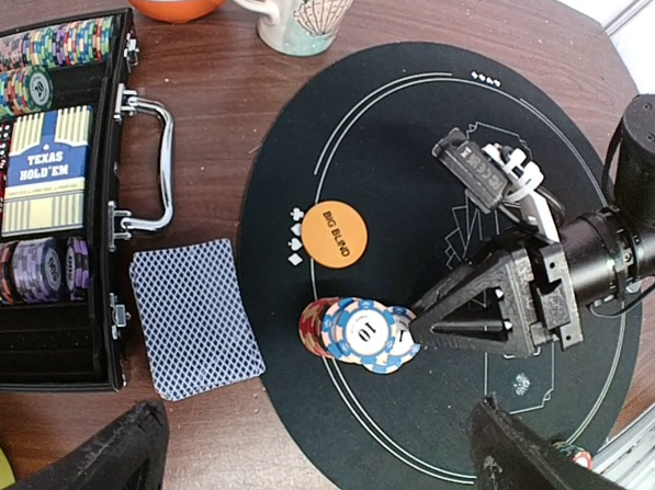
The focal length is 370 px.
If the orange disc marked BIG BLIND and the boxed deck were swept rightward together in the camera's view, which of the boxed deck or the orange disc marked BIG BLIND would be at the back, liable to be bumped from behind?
the boxed deck
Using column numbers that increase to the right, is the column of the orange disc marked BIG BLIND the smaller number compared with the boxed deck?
no
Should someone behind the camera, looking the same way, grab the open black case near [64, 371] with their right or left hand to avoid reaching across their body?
left
